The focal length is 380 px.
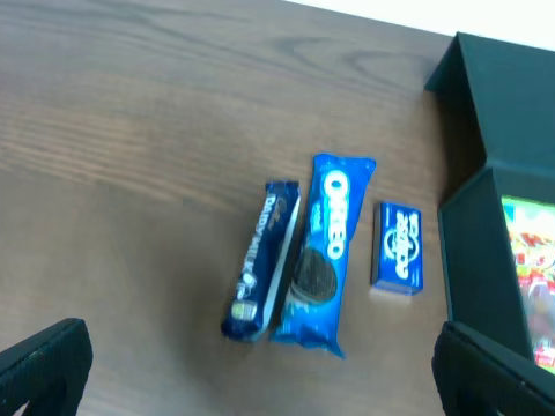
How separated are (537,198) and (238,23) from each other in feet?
1.273

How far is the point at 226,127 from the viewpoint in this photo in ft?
1.288

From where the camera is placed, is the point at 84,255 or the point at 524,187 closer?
the point at 84,255

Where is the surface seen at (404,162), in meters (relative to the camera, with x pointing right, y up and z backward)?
(0.134, 0.049, -0.408)

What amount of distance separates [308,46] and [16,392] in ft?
1.591

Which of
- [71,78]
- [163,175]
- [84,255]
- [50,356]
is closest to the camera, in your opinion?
[50,356]

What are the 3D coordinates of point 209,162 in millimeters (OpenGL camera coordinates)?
(-67, 45, -368)

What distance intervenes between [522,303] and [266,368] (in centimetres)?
18.3

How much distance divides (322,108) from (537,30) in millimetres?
352

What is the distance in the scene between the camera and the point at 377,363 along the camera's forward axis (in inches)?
11.80

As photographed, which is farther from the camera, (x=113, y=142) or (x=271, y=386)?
(x=113, y=142)

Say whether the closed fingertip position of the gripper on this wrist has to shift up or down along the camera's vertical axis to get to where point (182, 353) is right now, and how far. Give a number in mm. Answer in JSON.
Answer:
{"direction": "down", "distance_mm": 75}

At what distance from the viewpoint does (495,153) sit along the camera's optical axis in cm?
31.9

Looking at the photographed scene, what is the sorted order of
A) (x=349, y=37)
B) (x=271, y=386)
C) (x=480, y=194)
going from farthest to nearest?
(x=349, y=37), (x=480, y=194), (x=271, y=386)

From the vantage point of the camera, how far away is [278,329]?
272 millimetres

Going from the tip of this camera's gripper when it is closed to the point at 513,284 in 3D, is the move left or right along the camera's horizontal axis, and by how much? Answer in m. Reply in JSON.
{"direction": "right", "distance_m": 0.168}

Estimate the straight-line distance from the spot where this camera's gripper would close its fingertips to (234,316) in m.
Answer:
0.191

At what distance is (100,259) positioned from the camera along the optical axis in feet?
0.993

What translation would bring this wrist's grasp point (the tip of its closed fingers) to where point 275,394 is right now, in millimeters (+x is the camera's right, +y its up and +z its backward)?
(4, -104, -181)

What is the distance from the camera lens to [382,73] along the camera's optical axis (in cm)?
47.6

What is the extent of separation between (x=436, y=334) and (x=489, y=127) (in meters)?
0.184

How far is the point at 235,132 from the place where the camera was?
1.283 feet

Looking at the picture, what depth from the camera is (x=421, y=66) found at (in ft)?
1.623

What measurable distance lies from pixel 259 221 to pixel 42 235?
18.4 centimetres

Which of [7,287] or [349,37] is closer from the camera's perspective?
[7,287]

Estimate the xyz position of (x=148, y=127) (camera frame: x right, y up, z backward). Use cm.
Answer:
(-13.2, 8.2, -37.7)

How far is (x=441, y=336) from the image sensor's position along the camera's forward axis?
0.313 feet
